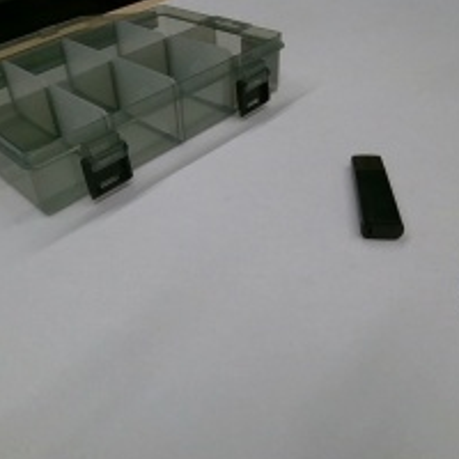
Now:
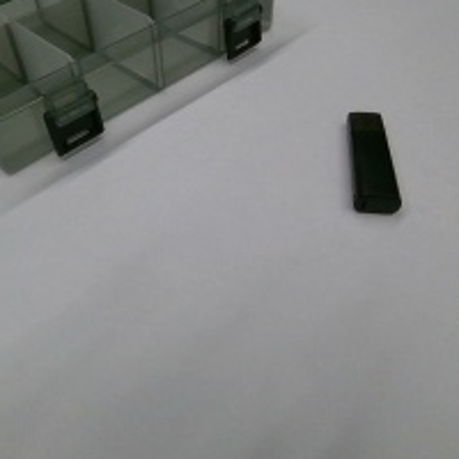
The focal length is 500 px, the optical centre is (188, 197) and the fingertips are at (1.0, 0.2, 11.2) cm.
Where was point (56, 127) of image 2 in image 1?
[91, 172]
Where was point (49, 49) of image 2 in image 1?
[84, 105]
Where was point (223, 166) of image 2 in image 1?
[241, 204]
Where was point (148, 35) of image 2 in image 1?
[170, 94]
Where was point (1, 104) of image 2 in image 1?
[45, 150]
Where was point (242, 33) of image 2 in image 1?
[252, 93]
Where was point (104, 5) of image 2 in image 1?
[130, 70]
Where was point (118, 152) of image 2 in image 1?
[145, 195]
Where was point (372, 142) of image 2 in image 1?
[374, 179]
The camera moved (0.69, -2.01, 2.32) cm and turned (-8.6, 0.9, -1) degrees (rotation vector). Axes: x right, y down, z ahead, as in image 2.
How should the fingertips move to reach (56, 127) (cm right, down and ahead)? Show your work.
Match in image 1: (91, 172)
Lens distortion: small
Corrected for the turn = (91, 172) rotated by (8.6, -0.9, 1) degrees = (82, 94)
Parallax in y = 94 - 127 = -33 px
Pixels from centre = 94 - 197 = -103 px
Depth = (focal length * move down - pixels from centre * move ahead) / parallax = (500 * (-2.01) - (-103) * 2.32) / (-33) = (-1005 - (-238.96)) / (-33) = -766.04 / (-33) = 23.2 cm
Right of the camera = (x - centre x) * depth / focal length = (56 - 188) * 23.2 / 500 = -6.1 cm
Down from the camera = (y - centre y) * depth / focal length = (127 - 197) * 23.2 / 500 = -3.2 cm
From the fingertips = (right, down, depth) - fingertips = (-6.1, -3.2, 23.2) - (1.0, 0.2, 11.2) = (-7.1, -3.4, 12.0) cm
If I closed now, would that point be between the fingertips? no
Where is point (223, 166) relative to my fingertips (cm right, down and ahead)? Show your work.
Match in image 1: (241, 204)
Lens distortion: small
Corrected for the turn = (241, 204) rotated by (8.6, -0.9, 1) degrees = (234, 129)
Parallax in y = 129 - 166 = -37 px
Pixels from centre = 129 - 197 = -68 px
Depth = (focal length * move down - pixels from centre * move ahead) / parallax = (500 * (-2.01) - (-68) * 2.32) / (-37) = (-1005 - (-157.76)) / (-37) = -847.24 / (-37) = 22.9 cm
Right of the camera = (x - centre x) * depth / focal length = (223 - 188) * 22.9 / 500 = 1.6 cm
Down from the camera = (y - centre y) * depth / focal length = (166 - 197) * 22.9 / 500 = -1.4 cm
From the fingertips = (right, down, depth) - fingertips = (1.6, -1.4, 22.9) - (1.0, 0.2, 11.2) = (0.6, -1.6, 11.7) cm
If I closed now, would that point be between the fingertips? no
